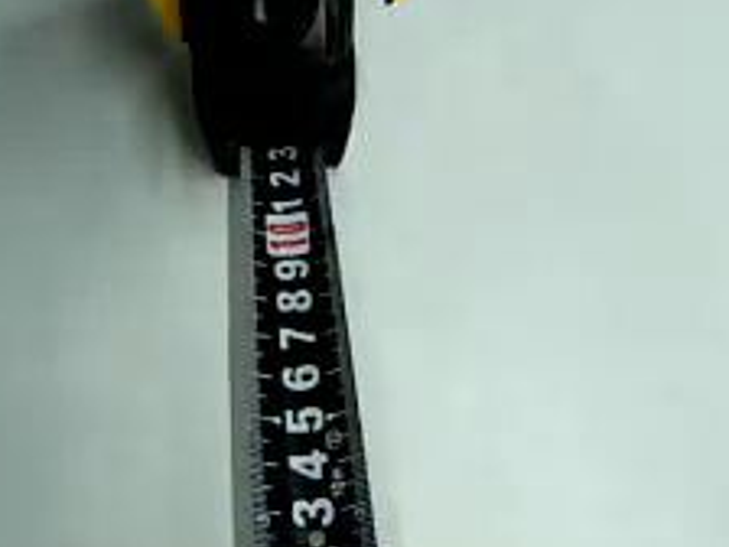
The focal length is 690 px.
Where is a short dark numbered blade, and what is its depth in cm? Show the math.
Pixel: (307, 483)
Edge pixels: (242, 418), (356, 408)
Apparent size = sqrt((356 - 242)^2 + (418 - 408)^2) = 114 px
Physical size ≈ 2.4 cm
Depth = focal length * physical size / apparent size = 690 * 2.4 / 114 = 14.5 cm
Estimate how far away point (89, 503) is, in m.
0.137
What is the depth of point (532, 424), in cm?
14.4
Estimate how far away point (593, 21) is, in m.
0.227
